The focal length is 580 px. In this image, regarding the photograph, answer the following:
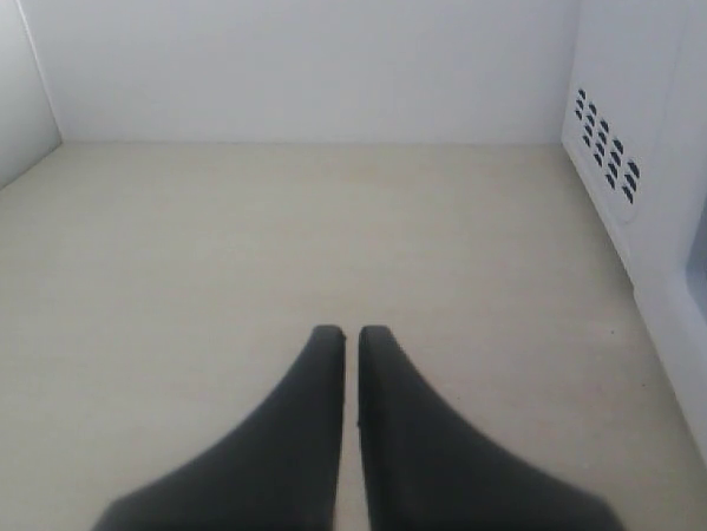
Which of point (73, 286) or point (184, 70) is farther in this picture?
point (184, 70)

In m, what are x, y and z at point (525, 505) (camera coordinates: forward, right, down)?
(0.053, 0.015, 0.021)

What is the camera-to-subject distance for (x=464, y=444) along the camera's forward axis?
0.071 m

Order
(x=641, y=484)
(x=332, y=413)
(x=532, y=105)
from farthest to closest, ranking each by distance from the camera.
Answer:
1. (x=532, y=105)
2. (x=641, y=484)
3. (x=332, y=413)

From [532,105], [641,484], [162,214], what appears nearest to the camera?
[641,484]

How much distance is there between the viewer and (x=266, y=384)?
14.49 inches

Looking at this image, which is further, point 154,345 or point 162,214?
point 162,214

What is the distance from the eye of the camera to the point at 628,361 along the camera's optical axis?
14.73 inches

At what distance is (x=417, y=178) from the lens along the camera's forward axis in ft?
1.955

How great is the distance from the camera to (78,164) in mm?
652

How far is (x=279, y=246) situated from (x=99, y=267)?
14.6 centimetres

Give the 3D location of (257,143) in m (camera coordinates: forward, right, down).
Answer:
(0.674, -0.112, -0.143)

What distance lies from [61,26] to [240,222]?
30.7 cm

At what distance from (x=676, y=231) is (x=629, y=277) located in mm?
85

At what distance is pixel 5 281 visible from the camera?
469 mm

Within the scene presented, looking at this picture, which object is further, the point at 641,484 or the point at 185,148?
the point at 185,148

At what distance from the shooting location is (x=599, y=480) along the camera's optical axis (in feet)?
1.005

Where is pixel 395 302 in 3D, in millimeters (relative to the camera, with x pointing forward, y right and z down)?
(430, 31, 27)

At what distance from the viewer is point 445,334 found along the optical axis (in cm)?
40.0

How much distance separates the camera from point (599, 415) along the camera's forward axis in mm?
340

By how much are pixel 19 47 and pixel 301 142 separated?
310 mm

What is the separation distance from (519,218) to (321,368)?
1.499 ft
